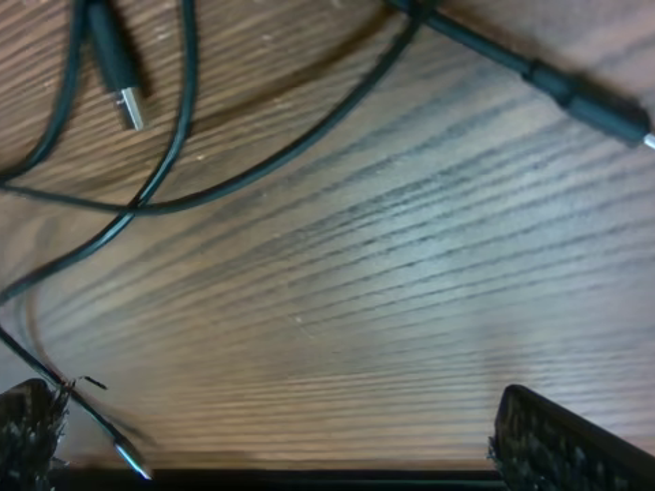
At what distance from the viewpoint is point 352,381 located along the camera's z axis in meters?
0.22

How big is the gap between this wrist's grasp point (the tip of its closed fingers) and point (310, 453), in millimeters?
192

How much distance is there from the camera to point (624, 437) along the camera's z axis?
0.689 ft

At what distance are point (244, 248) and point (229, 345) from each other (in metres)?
0.06

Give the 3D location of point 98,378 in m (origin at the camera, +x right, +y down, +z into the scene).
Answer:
(-0.139, 0.081, 0.256)

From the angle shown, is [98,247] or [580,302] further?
[98,247]

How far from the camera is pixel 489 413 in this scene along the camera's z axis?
216mm

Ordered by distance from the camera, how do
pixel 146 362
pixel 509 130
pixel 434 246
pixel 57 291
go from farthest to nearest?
1. pixel 146 362
2. pixel 57 291
3. pixel 434 246
4. pixel 509 130

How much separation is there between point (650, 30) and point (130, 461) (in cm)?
36.0

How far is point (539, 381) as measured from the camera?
0.20 meters

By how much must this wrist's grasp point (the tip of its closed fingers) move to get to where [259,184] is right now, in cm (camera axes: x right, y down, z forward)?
(-1.5, -5.7, 6.7)

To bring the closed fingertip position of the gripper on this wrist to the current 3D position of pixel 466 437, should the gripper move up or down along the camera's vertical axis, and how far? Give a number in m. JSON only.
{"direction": "down", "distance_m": 0.062}

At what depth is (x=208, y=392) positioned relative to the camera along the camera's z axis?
24.5 centimetres

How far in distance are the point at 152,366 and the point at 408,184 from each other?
17.5 cm

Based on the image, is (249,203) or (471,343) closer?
(249,203)

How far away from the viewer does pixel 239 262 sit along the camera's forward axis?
0.607 ft

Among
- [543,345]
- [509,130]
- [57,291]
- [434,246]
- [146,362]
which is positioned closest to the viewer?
[509,130]

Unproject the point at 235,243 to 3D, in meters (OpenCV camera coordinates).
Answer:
(-0.038, -0.001, 0.179)

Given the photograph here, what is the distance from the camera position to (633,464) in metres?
0.07

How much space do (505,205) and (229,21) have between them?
106 mm

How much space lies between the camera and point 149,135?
6.16 inches

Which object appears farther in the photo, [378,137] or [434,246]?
[434,246]

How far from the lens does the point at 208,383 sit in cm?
24.0

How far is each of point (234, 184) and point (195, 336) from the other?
93 mm

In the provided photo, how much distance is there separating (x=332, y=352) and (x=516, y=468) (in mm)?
123

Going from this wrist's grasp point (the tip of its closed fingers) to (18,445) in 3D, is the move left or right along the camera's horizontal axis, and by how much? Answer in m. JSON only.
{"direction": "left", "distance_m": 0.044}

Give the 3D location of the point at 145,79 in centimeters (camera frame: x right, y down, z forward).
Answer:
(-6.2, -5.6, 14.4)
